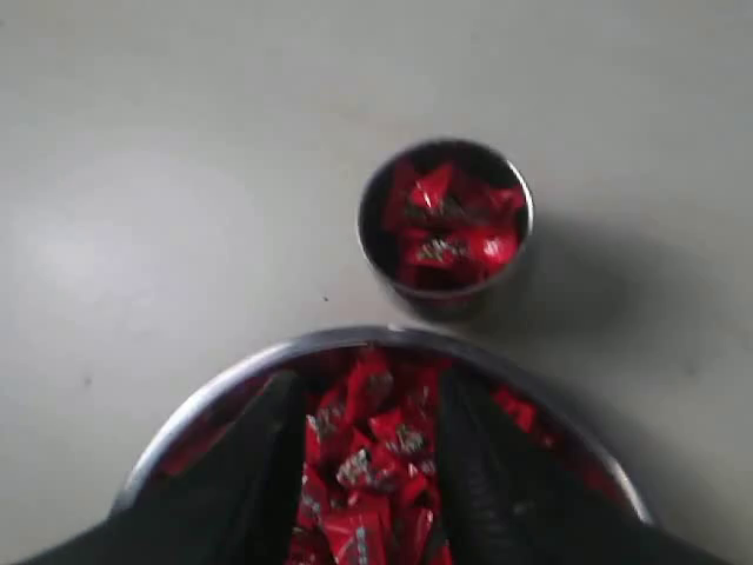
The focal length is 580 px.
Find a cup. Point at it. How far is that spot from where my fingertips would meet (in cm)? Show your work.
Where the fingertips would meet: pixel (371, 412), depth ≈ 12.0 cm
Cup: pixel (438, 307), depth ≈ 22.6 cm
Ahead = object depth − fingertip depth = 22.6 − 12.0 = 10.6 cm
Right of the fingertips ≈ 2.5 cm
Down from the fingertips ≈ -1.3 cm
Distance = √(ahead² + right² + down²) = √(10.6² + 2.5² + (-1.3)²) = 11.0 cm
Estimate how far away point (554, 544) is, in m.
0.062
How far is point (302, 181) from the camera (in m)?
0.321
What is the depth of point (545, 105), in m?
0.302
